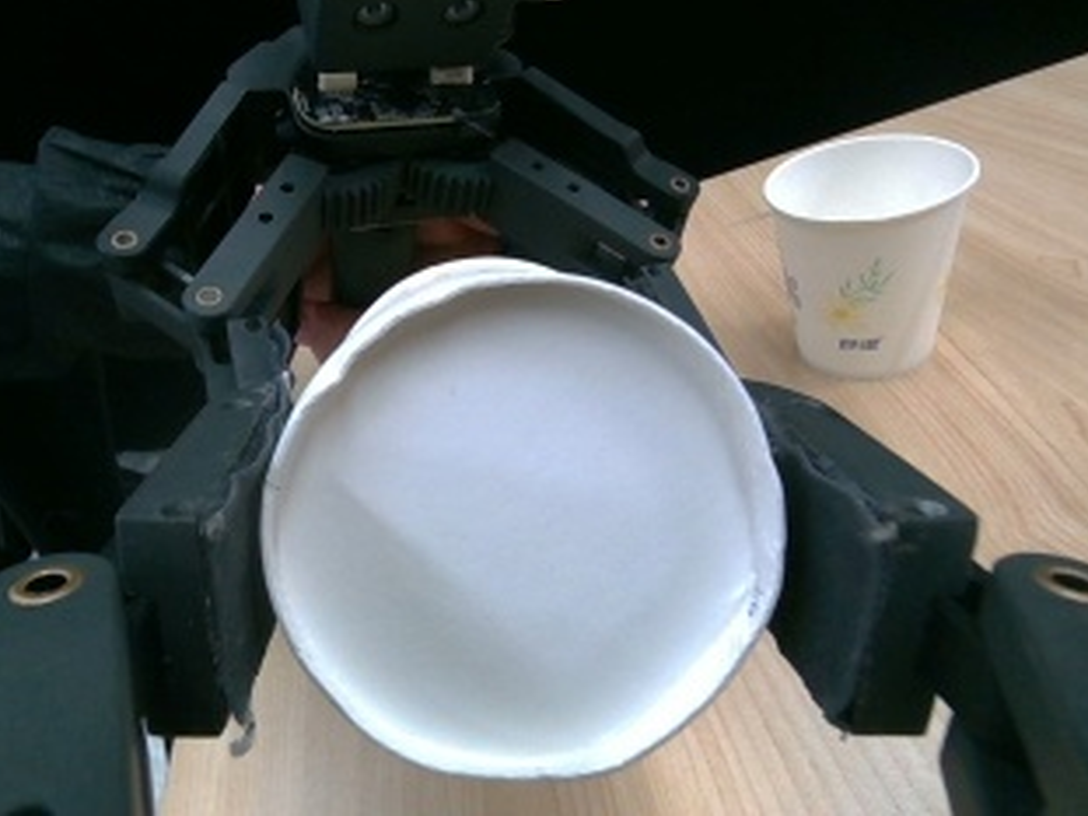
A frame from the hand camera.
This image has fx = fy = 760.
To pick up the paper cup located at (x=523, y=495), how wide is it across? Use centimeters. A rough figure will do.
Roughly 5 centimeters

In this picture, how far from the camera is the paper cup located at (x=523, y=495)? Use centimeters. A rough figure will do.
Roughly 8 centimeters

